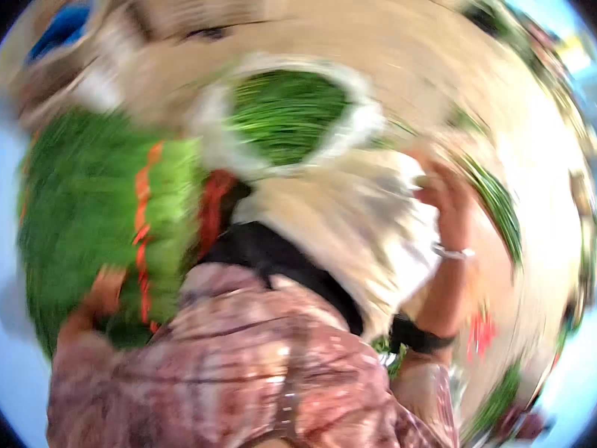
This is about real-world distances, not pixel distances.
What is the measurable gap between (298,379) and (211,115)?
79.8 centimetres

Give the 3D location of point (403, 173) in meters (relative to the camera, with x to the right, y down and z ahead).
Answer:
(0.171, -0.084, 0.341)

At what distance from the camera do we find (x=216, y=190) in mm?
690

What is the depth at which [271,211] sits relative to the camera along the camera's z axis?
0.388 meters

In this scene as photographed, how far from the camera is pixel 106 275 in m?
0.396

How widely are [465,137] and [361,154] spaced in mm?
429

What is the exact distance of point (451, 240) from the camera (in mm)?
264

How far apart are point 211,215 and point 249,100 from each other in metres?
0.419

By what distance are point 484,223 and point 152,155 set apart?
36.12 inches

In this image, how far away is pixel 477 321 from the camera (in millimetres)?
495

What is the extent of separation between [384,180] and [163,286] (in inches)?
21.06

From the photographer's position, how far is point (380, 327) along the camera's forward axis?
0.397m

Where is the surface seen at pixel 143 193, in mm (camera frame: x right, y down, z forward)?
(-387, -77, 471)

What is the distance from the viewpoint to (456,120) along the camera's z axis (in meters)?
0.978

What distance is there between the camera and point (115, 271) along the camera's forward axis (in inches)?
16.37

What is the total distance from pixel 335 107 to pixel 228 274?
0.672 meters

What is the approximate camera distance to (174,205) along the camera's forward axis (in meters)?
0.485

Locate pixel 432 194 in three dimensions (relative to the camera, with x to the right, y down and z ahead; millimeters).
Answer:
(191, -42, 285)
